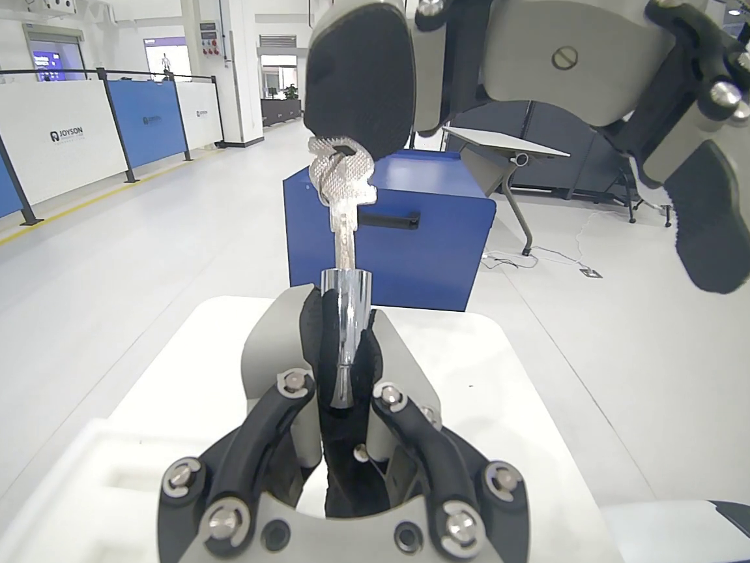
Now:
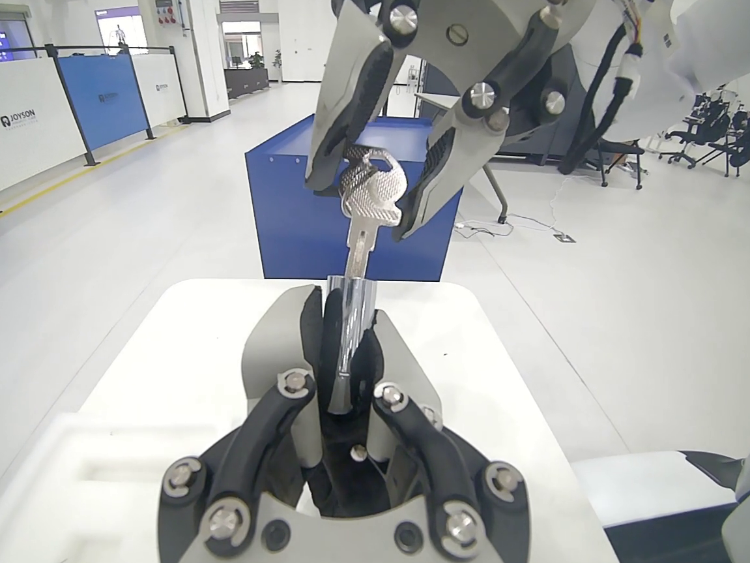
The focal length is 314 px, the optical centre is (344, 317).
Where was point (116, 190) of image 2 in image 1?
[153, 206]
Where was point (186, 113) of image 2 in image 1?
[223, 138]
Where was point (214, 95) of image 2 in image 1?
[249, 123]
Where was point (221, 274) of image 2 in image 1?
[245, 292]
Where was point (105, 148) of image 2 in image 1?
[145, 167]
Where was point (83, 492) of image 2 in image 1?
[109, 499]
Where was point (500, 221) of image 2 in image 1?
[525, 253]
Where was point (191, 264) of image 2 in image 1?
[218, 280]
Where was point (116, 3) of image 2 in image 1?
[164, 33]
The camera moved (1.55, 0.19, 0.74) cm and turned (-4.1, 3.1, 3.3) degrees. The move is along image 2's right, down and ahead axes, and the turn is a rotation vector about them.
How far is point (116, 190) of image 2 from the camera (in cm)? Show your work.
Same point in image 1: (153, 206)
Lens distortion: too large to triangulate
Depth by eye ~ 280.8 cm
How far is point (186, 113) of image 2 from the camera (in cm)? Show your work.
Same point in image 1: (223, 138)
Lens distortion: too large to triangulate
Depth by eye ~ 529.1 cm
